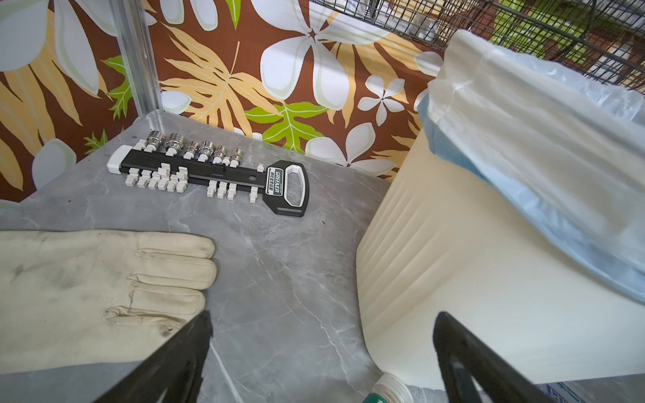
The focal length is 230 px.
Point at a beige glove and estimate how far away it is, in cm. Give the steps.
Pixel: (99, 294)
Opposite edges: (106, 230), (108, 361)
Size in the image = √((108 − 106)² + (361 − 230)²) = 131 px
Real size ≈ 13.8 cm
Distance from the camera = focal length × real size / size in the image = 230 × 13.8 / 131 = 24.2 cm
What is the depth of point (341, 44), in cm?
41.5
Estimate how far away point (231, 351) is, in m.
0.25
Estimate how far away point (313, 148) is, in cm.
56.2
